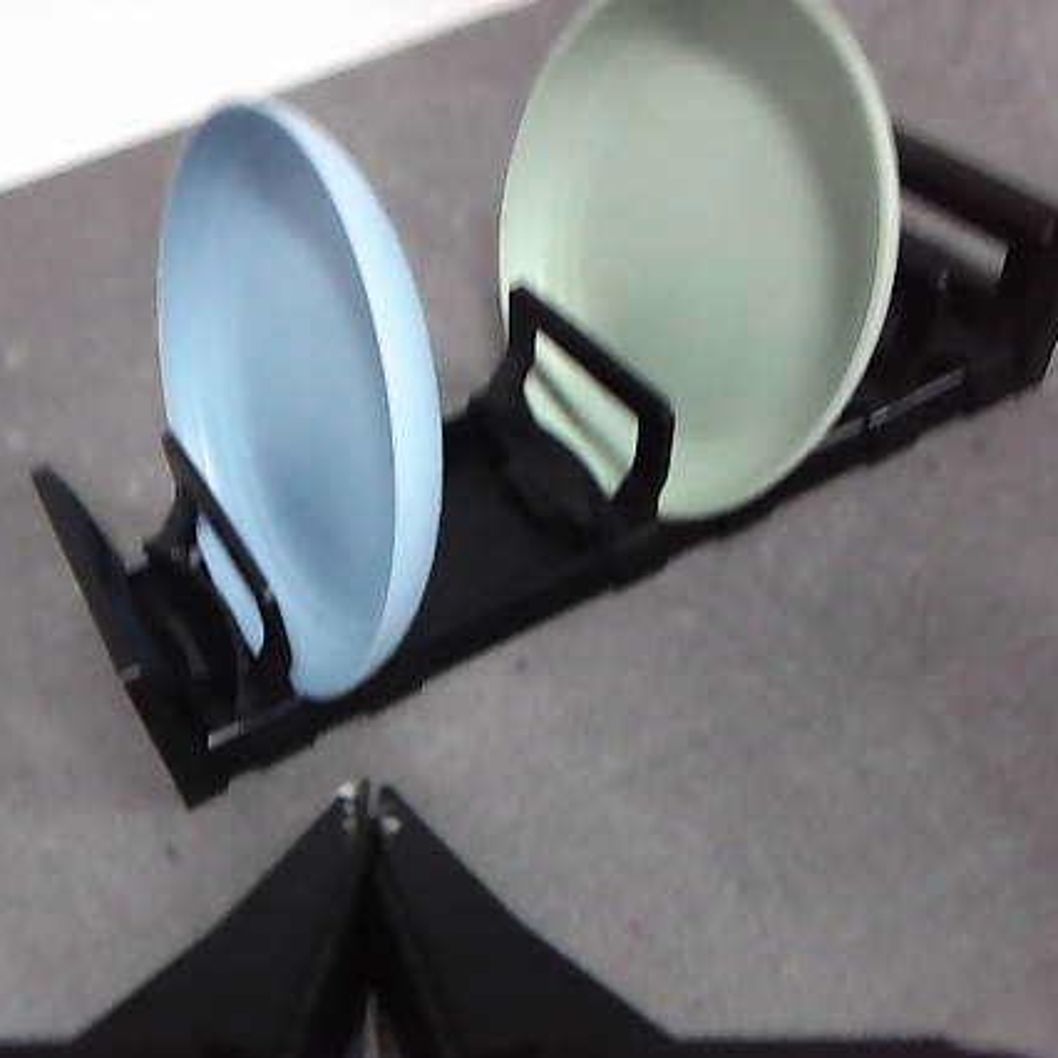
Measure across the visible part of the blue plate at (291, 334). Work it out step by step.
Actual size ≈ 18.4 cm
Edge pixels: (243, 106), (358, 681)
Apparent size = √((358 − 243)² + (681 − 106)²) = 586 px
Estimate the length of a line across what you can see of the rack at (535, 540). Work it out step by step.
Actual size ≈ 12.2 cm
Edge pixels: (525, 290), (662, 563)
Apparent size = √((662 − 525)² + (563 − 290)²) = 305 px
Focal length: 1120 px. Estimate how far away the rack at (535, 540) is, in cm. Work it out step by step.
Depth = focal length × actual size ÷ apparent size = 1120 × 12.2 ÷ 305 = 44.8 cm
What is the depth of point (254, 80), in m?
0.756
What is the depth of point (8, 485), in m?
0.534
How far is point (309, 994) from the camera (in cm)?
8.6
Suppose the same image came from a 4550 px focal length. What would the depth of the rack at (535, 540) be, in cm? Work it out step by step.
Depth = focal length × actual size ÷ apparent size = 4550 × 12.2 ÷ 305 = 182.0 cm
